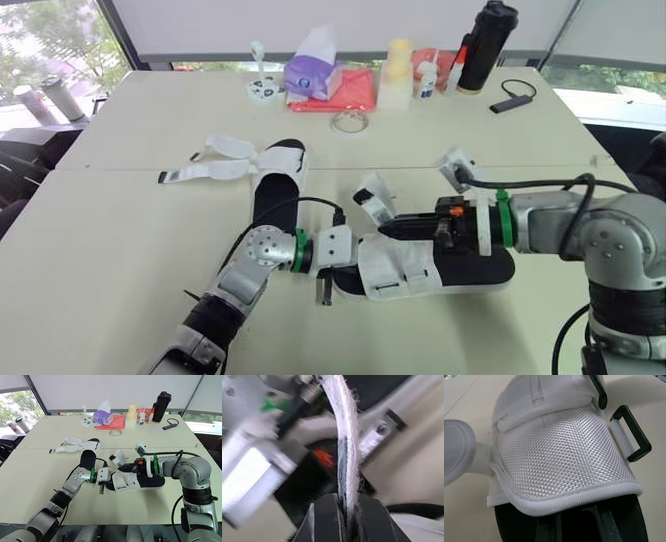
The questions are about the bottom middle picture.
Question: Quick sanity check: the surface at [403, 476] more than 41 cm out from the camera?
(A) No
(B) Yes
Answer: (A)

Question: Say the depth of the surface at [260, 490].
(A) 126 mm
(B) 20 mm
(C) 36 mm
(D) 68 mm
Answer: (A)

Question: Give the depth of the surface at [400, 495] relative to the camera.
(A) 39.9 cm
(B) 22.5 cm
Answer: (B)

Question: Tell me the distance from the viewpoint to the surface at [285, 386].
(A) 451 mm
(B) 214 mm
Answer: (B)

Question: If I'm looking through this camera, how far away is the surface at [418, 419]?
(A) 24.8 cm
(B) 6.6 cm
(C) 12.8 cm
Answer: (A)

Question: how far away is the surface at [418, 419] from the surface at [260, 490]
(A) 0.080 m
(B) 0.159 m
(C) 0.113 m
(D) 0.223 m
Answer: (B)

